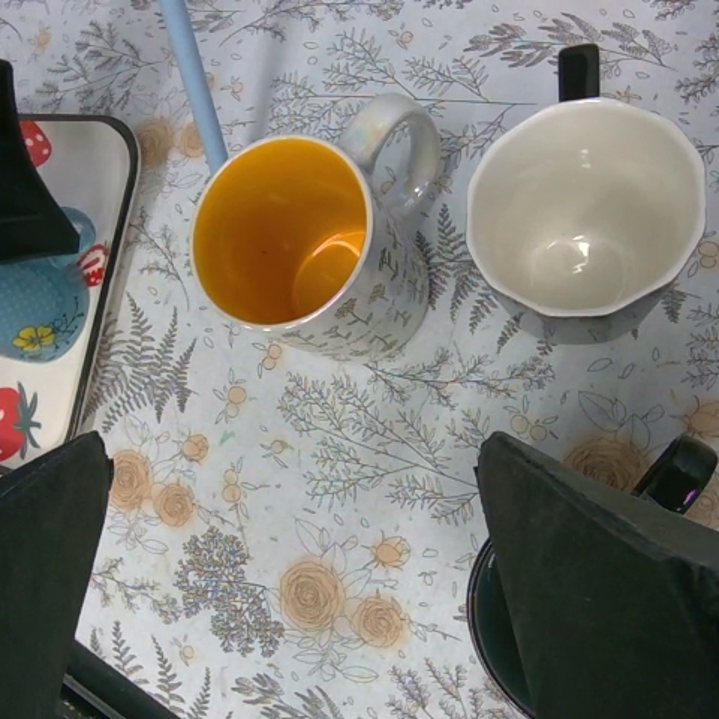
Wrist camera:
Lateral offset, tool tip to the handle at pixel <393, 113>?
A) right: 43 mm
B) left: 43 mm
Answer:
A
tcp to the blue mug at pixel <9, 307> along the approach axis, how far
A) 97 mm
B) 21 mm
C) 208 mm
D) 45 mm
Answer:
C
What's the remaining forward stroke to the handle at pixel <393, 113>?
A) 102 mm
B) 181 mm
Answer:
B
